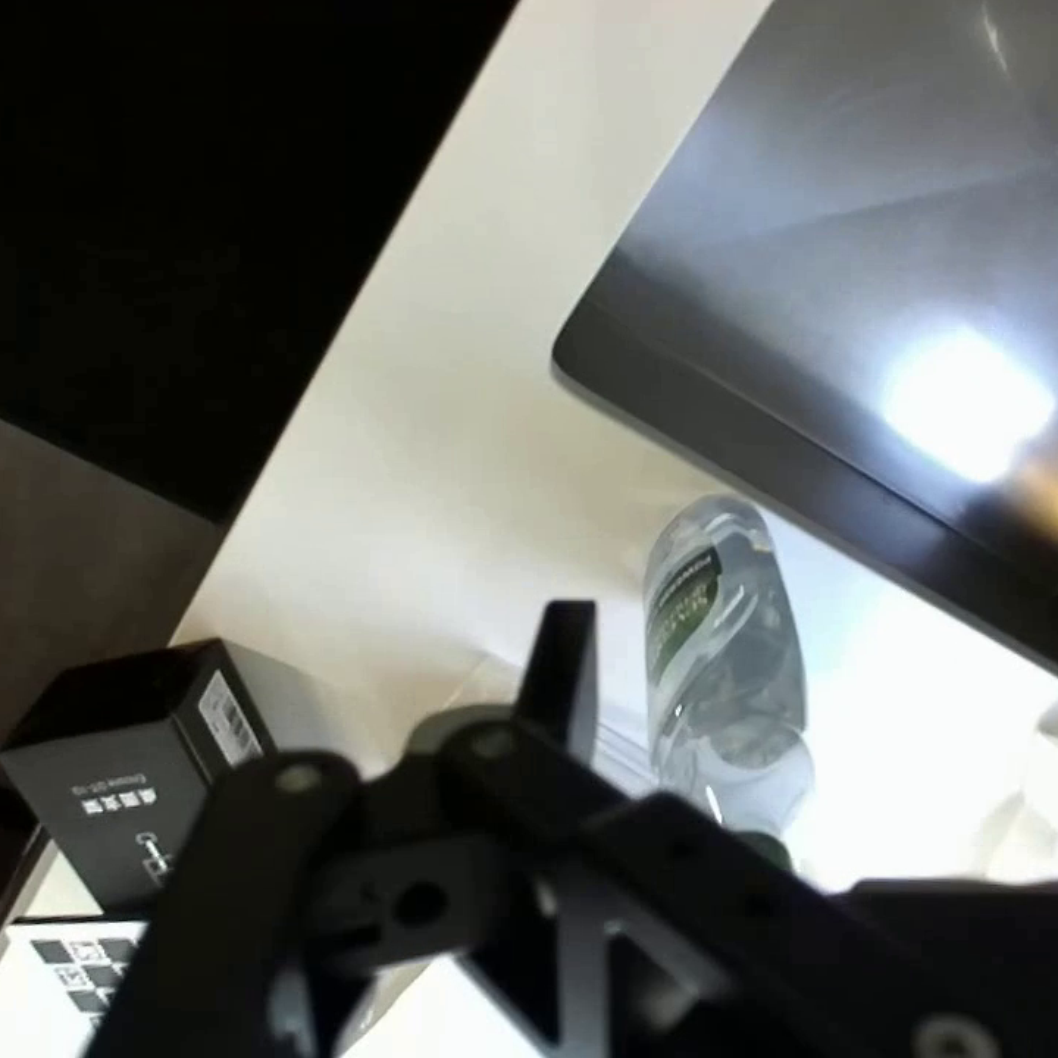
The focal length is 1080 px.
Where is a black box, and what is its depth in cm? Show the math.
Pixel: (124, 795)
Endpoints: (55, 843), (223, 645)
Span in the image = √((223 - 55)² + (843 - 645)²) = 260 px
Actual span ≈ 12.0 cm
Distance = focal length × actual span / span in the image = 1080 × 12.0 / 260 = 49.8 cm
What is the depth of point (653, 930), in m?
0.084
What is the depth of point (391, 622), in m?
0.545
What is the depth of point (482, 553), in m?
0.529
